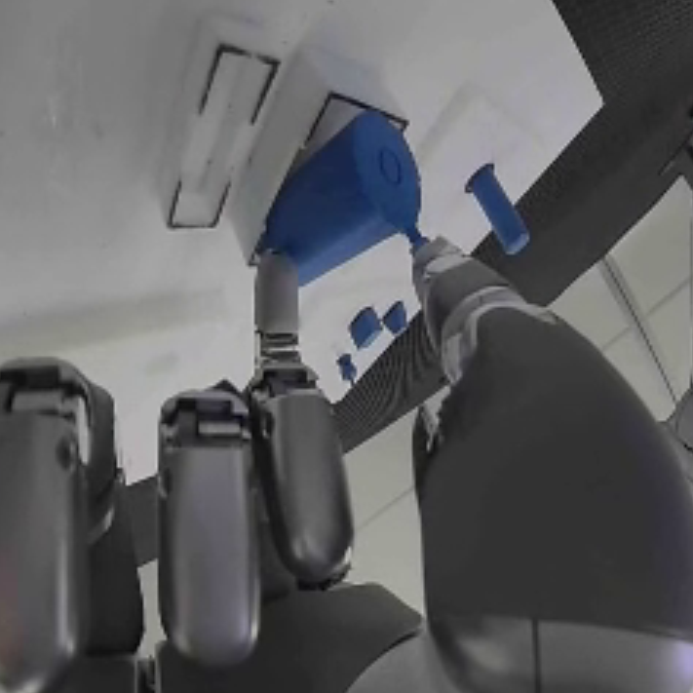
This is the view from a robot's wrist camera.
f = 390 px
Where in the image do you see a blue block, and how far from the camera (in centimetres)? x=340, y=203, 12 cm
